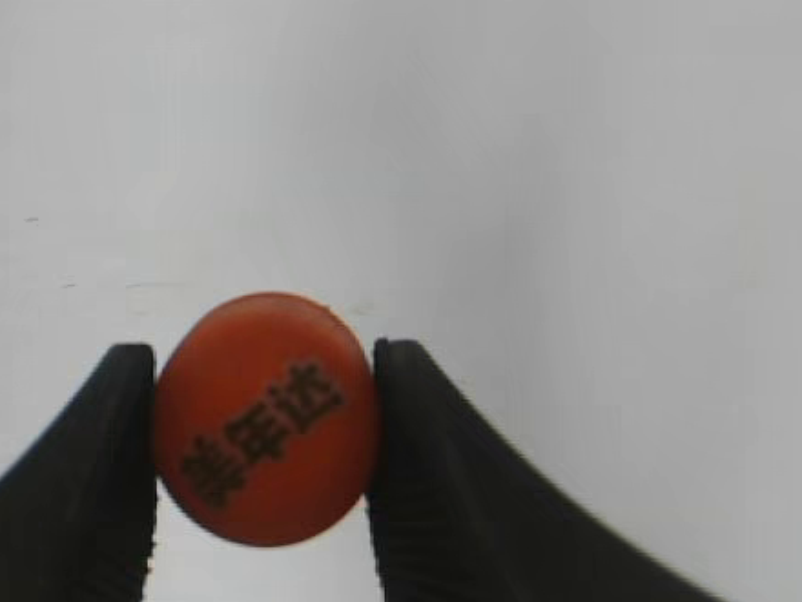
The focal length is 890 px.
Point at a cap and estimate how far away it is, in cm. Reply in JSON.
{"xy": [267, 416], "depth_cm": 10.9}
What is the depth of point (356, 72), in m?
0.39
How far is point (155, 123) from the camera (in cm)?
38.7
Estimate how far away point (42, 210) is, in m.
0.38
